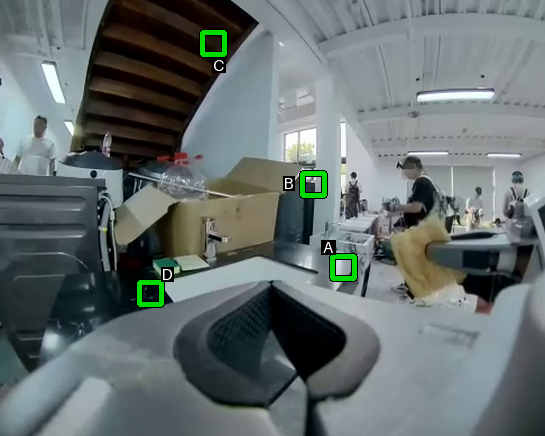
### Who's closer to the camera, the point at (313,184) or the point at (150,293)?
point at (150,293)

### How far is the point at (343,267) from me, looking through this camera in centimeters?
64.2

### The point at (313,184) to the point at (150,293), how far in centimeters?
181.1

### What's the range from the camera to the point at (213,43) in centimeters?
102.5

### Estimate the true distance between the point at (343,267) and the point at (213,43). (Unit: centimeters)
202.7

